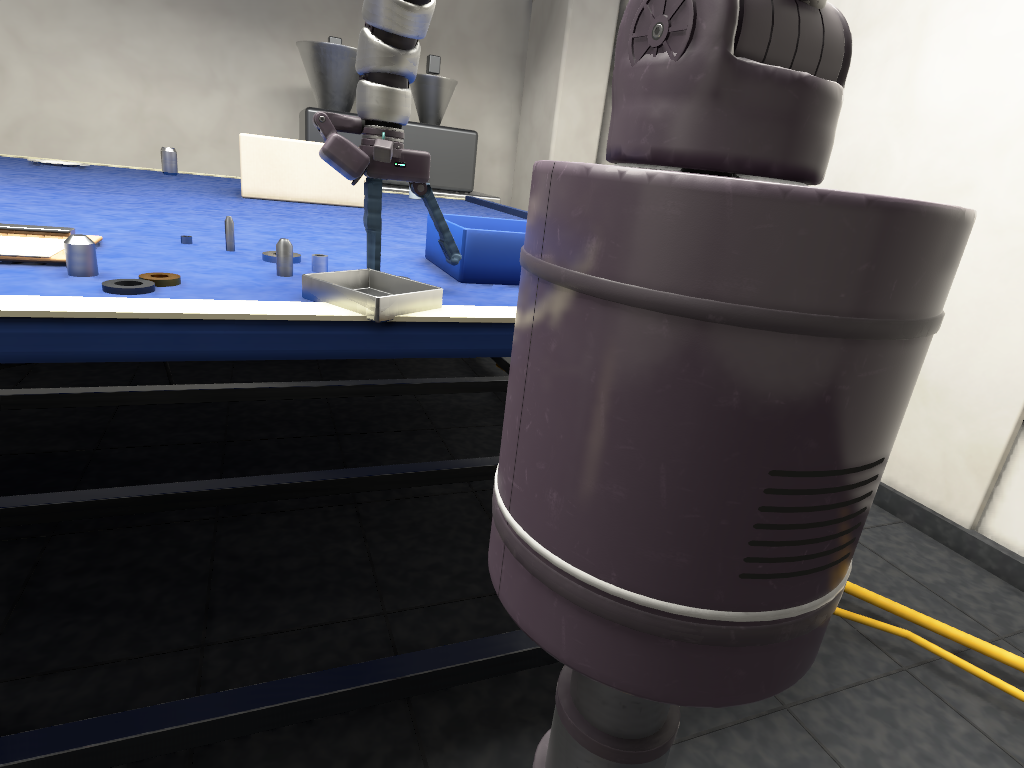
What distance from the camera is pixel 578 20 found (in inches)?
161.78

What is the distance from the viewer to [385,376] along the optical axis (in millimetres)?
3241

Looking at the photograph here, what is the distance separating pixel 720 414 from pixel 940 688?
175.0 cm

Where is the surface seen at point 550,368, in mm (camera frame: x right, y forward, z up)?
(25, 390, 10)

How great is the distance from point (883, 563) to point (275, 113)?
458.4 centimetres

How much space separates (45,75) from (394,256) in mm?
4057

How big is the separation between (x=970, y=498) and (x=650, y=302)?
8.130ft

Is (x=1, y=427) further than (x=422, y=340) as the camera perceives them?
Yes

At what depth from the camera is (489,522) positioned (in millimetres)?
2027

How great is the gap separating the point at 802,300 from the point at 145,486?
1.849 meters

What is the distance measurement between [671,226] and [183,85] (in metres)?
4.841

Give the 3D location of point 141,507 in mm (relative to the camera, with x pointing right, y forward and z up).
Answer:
(-1032, 1650, -344)

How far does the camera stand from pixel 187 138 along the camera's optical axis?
164.72 inches

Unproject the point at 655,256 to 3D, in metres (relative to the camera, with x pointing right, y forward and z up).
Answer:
(0.078, 0.323, 0.069)

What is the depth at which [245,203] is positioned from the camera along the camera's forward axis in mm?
1988

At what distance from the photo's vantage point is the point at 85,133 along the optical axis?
396.5 centimetres

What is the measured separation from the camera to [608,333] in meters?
0.349

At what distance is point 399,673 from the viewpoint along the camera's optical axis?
117.4 cm

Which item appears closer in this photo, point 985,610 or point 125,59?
point 985,610

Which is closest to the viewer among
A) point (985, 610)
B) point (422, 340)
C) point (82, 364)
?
point (422, 340)

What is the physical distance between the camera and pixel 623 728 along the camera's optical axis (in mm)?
540

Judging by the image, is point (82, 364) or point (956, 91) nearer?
point (956, 91)

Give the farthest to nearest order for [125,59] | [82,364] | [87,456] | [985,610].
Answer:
[125,59] → [82,364] → [87,456] → [985,610]
